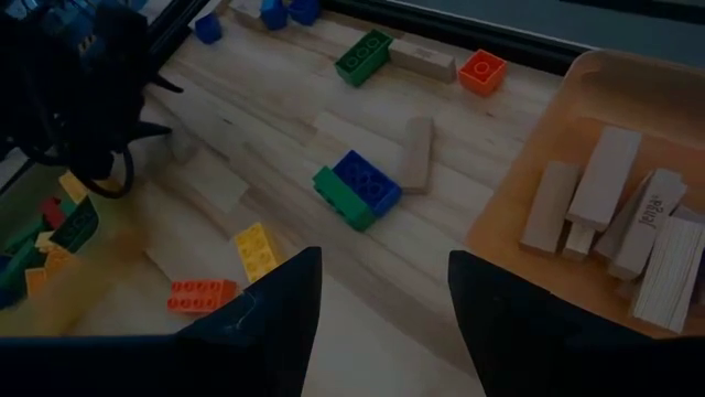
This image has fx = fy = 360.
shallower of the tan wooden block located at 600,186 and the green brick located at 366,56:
the tan wooden block
